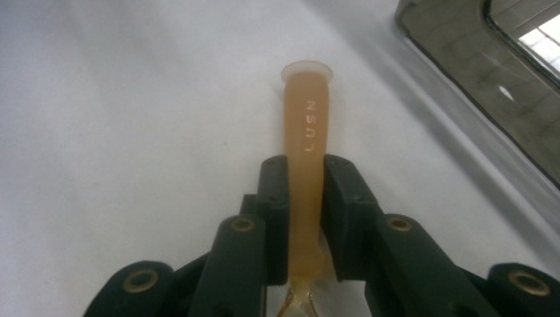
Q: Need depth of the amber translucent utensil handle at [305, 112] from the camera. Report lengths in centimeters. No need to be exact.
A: 9
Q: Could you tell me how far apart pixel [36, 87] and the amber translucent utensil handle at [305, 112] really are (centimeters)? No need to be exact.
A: 13
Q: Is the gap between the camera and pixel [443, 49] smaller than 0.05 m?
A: no
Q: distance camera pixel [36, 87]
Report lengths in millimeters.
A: 136
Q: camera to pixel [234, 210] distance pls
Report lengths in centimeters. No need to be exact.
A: 11
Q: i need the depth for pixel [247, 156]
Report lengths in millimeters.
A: 120
